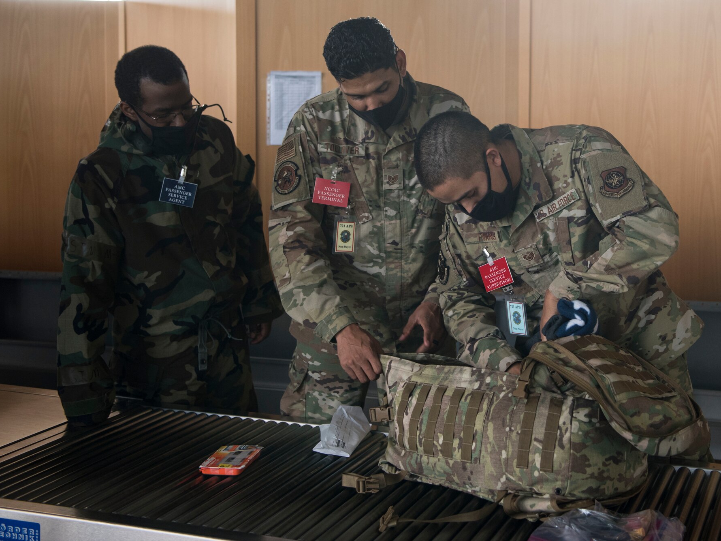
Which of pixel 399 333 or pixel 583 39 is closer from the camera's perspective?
pixel 399 333

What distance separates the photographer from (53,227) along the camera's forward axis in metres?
3.86

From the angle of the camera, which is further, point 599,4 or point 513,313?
point 599,4

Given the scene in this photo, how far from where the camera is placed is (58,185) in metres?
3.82

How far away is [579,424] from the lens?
1006 mm

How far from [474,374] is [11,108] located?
12.0 ft

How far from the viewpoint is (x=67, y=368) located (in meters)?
1.60

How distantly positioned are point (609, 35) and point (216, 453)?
7.85 feet

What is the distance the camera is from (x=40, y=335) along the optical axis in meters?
3.60

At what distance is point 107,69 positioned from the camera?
3730mm

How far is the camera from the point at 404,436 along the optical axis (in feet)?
3.83

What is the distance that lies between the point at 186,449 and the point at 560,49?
235cm

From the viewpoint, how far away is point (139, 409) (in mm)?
1660

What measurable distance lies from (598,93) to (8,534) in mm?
2634

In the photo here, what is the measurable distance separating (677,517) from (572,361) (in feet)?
0.89

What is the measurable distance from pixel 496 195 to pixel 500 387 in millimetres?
569

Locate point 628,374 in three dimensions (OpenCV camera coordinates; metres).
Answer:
(0.42, 0.16, 1.05)

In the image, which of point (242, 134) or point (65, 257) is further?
point (242, 134)

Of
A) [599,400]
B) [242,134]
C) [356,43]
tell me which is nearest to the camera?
[599,400]

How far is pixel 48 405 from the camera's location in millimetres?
1690

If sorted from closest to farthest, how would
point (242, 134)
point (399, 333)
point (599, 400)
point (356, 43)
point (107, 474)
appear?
point (599, 400) → point (107, 474) → point (356, 43) → point (399, 333) → point (242, 134)

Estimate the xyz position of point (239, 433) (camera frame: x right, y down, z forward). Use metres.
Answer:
(-0.27, 0.36, 1.46)

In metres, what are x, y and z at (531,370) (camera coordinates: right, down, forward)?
(0.27, 0.16, 1.06)
